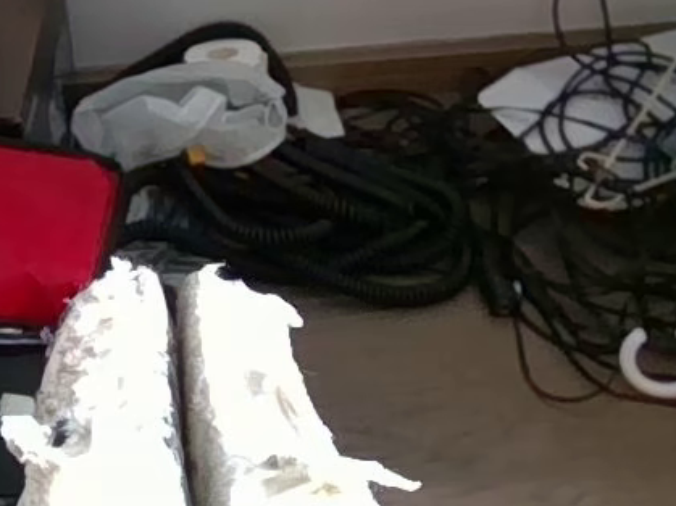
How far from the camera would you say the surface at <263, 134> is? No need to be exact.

approx. 1.20 m

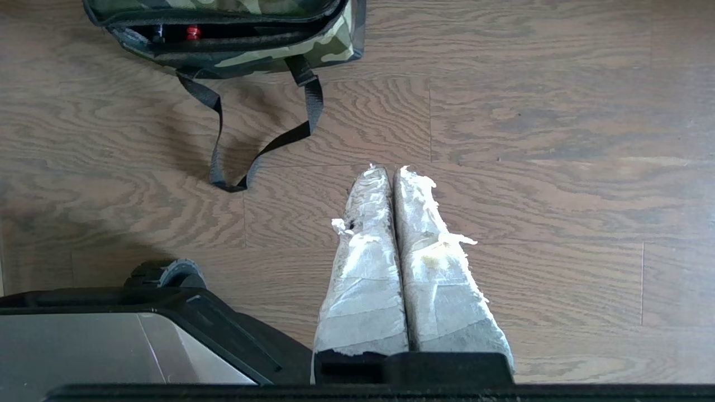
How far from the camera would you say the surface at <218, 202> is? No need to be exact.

approx. 0.59 m

